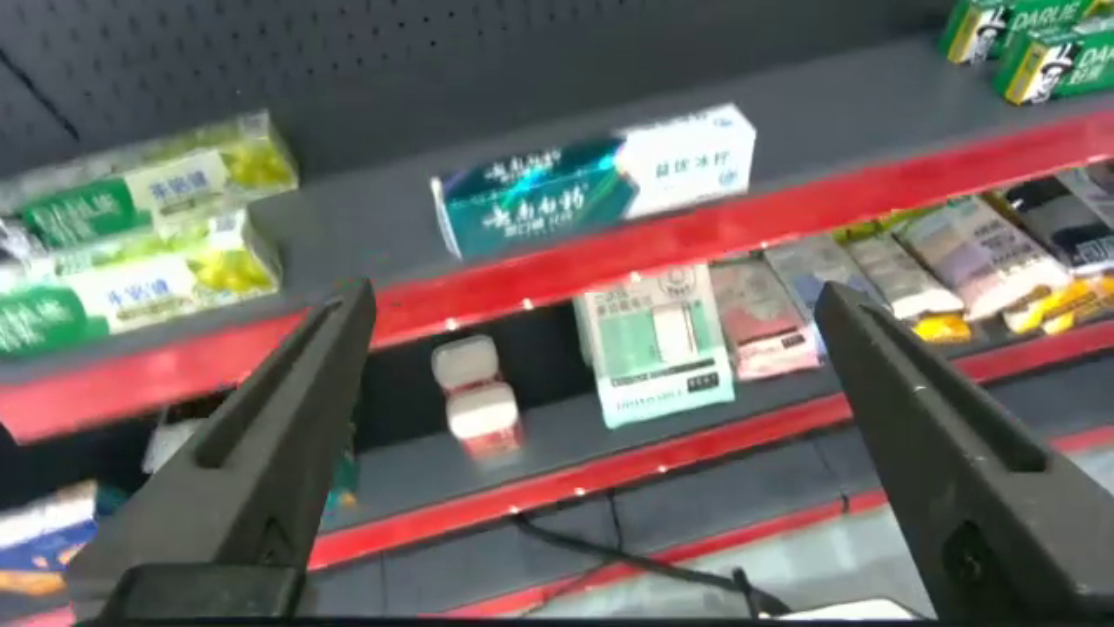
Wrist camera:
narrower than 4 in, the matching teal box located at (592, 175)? yes
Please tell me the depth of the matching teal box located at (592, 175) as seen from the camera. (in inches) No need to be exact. 15 in, roughly.
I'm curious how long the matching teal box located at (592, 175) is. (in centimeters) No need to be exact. It comes to about 22 cm.
